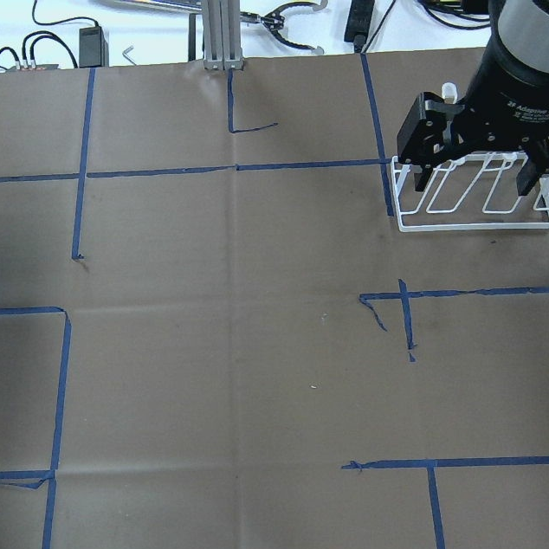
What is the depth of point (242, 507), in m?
0.77
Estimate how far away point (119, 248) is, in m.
0.94
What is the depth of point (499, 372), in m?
0.82
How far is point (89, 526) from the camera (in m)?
0.77
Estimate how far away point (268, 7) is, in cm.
123.6
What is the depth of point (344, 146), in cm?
98.8
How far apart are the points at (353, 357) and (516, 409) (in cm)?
22.0
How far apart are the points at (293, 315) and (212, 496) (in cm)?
27.5
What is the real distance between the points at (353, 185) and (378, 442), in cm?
40.2
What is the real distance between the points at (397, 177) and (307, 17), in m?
0.49
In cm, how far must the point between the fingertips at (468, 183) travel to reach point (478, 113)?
12.3
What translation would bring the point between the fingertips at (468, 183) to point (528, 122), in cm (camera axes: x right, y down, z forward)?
-1.3, -1.4, -13.4
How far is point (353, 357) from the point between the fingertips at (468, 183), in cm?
33.7
